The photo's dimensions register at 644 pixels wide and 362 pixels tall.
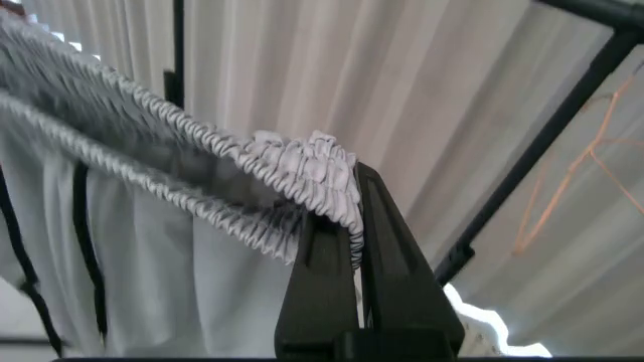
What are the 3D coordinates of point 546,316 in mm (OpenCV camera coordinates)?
(817, 491, 1165)

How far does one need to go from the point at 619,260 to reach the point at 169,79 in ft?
4.445

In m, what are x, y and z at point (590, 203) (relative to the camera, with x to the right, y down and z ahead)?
(0.804, 0.068, 0.963)

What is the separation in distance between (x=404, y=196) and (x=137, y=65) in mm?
1623

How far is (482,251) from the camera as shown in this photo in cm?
122.3

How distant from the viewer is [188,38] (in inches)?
59.40

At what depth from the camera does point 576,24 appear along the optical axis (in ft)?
2.553

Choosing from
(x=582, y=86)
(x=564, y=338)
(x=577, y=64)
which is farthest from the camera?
(x=564, y=338)

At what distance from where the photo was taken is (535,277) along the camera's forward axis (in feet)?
3.816

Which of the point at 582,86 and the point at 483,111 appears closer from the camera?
the point at 582,86

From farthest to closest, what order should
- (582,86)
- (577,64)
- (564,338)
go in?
(564,338) → (577,64) → (582,86)

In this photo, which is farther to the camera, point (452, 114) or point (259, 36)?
point (259, 36)

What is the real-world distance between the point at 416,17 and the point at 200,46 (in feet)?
3.353

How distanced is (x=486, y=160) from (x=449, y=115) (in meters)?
0.190

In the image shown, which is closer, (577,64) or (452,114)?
(577,64)

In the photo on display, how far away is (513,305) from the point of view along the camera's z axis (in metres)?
1.258

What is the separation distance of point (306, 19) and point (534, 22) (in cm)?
73.0

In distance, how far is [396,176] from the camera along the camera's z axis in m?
1.264

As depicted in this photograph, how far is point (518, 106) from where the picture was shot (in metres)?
0.937

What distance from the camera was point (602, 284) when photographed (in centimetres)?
102.6

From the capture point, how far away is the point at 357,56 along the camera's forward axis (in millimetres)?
1143

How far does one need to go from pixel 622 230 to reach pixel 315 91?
109.8 centimetres

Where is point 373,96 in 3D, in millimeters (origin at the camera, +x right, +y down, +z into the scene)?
(190, -310, 1184)
